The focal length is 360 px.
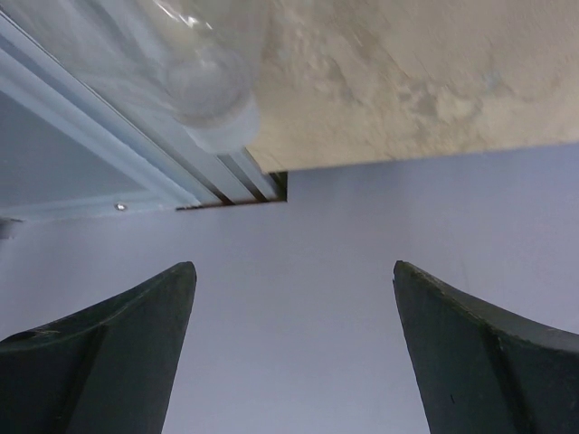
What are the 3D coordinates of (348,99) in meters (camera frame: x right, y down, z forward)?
(0.026, -0.062, 0.177)

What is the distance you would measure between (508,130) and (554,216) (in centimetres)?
7.5

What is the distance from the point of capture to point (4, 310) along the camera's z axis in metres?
0.32

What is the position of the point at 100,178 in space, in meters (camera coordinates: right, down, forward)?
(-0.142, -0.032, 0.256)

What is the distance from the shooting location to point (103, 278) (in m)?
0.31

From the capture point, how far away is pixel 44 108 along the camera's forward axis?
7.06 inches

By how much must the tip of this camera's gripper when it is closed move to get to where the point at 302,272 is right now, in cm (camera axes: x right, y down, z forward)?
(0.6, 1.9, 11.4)

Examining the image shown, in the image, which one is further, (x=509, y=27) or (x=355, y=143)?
(x=355, y=143)

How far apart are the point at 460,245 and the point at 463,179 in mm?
48

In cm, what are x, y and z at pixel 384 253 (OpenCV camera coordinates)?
(6.2, 2.2, 25.1)

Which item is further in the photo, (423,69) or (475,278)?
(475,278)

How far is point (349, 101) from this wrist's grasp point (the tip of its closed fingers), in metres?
0.09

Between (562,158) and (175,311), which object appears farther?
(562,158)

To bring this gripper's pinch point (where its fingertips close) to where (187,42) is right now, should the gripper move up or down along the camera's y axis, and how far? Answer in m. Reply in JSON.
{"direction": "up", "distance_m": 0.087}

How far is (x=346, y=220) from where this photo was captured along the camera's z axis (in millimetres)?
266

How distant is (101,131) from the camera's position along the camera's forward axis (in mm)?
199

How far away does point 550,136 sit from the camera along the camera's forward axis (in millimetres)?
203

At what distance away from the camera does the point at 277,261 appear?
0.889 ft

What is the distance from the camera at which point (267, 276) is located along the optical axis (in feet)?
0.88

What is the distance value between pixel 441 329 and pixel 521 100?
138mm

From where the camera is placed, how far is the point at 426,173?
0.851 feet

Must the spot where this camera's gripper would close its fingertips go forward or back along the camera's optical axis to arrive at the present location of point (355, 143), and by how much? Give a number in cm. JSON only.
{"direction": "forward", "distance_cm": 6.7}

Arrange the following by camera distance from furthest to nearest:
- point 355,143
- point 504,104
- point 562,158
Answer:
point 562,158 > point 355,143 > point 504,104

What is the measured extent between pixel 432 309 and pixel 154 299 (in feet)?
0.27

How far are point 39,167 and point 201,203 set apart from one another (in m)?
0.11

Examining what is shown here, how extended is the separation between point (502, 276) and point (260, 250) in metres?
0.17

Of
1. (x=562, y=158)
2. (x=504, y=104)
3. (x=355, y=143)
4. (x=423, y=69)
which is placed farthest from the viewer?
(x=562, y=158)
